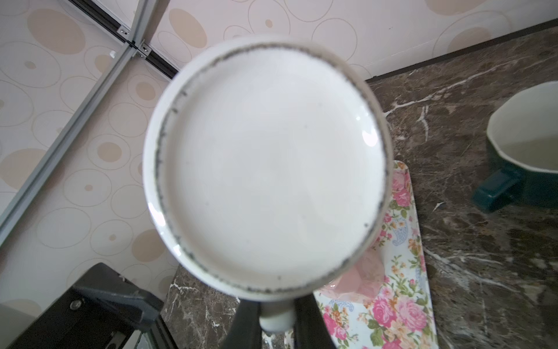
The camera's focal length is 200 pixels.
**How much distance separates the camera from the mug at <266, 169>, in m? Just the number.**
0.060

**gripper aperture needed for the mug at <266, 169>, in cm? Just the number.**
7.4

